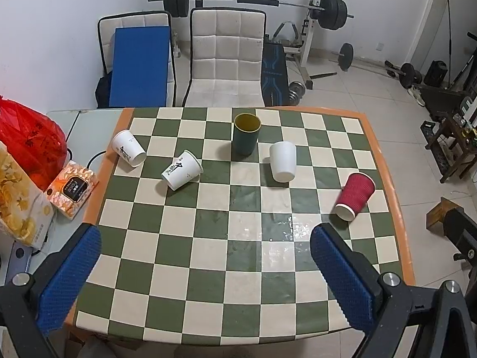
A pointer held at the plain white cup seen at <282, 151> should indicate the smaller white cup seen at <187, 166>. Which way in the image does it aim horizontally, left or right?
Left.

In this photo, which edge of the smaller white cup seen at <187, 166> faces toward the plain white cup seen at <282, 151>: left or right?
Right.

